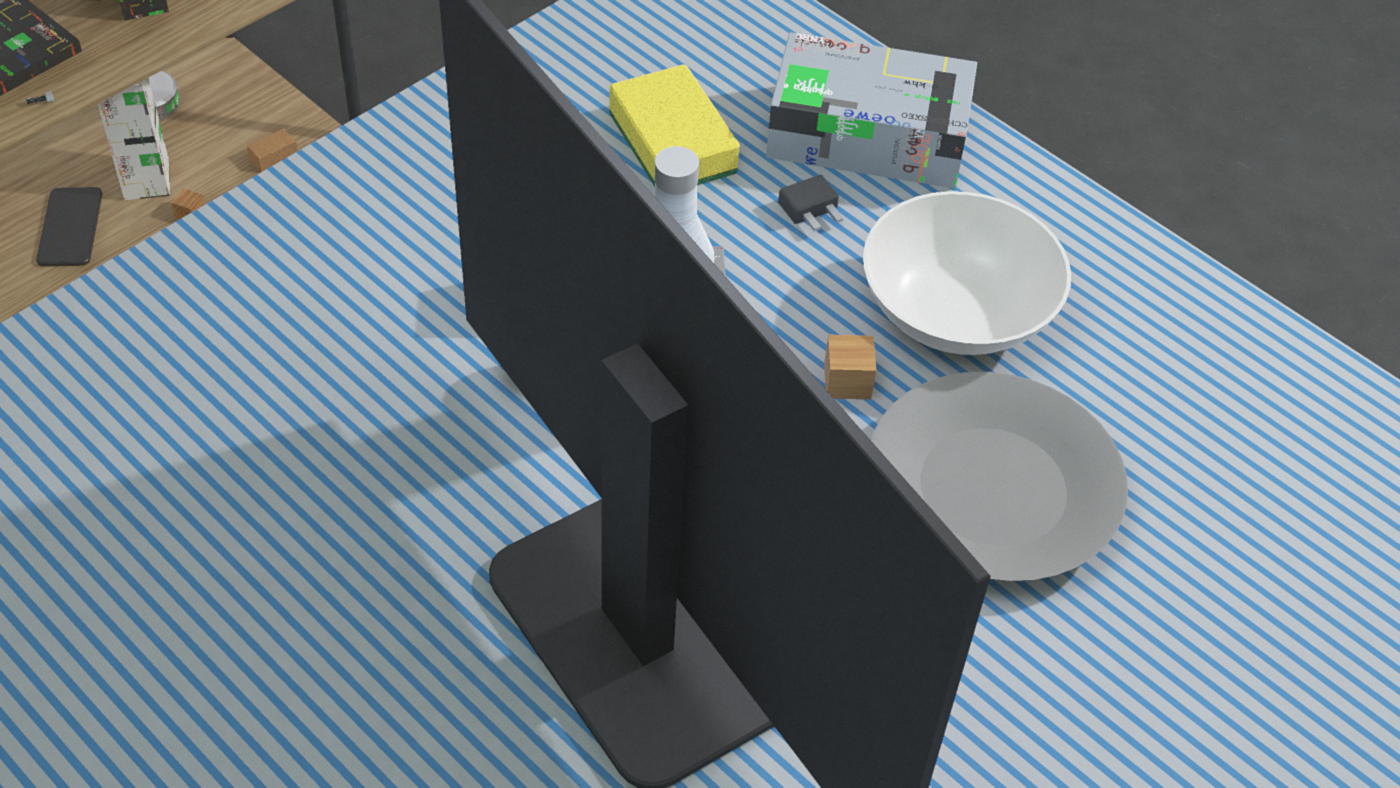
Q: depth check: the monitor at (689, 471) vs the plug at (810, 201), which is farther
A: The plug
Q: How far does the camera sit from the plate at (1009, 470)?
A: About 1.40 metres
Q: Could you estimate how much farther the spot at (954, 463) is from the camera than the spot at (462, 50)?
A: About 0.25 metres
